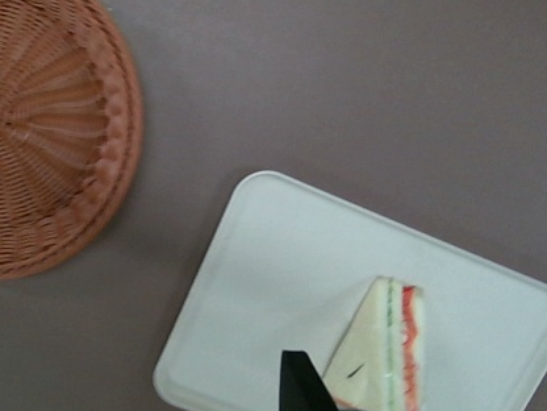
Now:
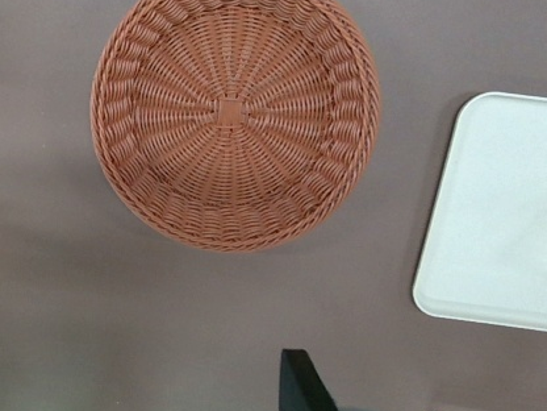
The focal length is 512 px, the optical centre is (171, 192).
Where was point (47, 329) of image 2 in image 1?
out of view
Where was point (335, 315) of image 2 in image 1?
[69, 378]
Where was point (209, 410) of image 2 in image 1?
out of view
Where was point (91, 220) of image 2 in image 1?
out of view
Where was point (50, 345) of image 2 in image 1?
out of view
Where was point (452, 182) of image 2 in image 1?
[219, 259]
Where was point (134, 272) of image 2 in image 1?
out of view
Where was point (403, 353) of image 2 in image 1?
out of view
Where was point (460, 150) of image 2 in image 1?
[233, 227]
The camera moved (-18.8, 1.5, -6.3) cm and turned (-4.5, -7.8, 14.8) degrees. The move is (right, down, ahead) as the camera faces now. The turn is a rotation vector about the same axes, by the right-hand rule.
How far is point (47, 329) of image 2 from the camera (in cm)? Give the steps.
Same point in image 1: out of view, so can't triangulate
Depth ~ 66.6 cm
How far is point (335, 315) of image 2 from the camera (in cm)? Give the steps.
Same point in image 1: (69, 378)
Lens distortion: small
Corrected for the turn = (69, 378) rotated by (4.5, 7.8, -14.8) degrees = (185, 342)
Shift in x = 185 - 335 = -150 px
Pixels from centre = 185 - 171 = 14 px
Depth = (focal length * move right - pixels from centre * move ahead) / shift = (512 * (-18.8) - 14 * (-6.3)) / (-150) = (-9625.6 - (-88.2)) / (-150) = -9537.4 / (-150) = 63.6 cm
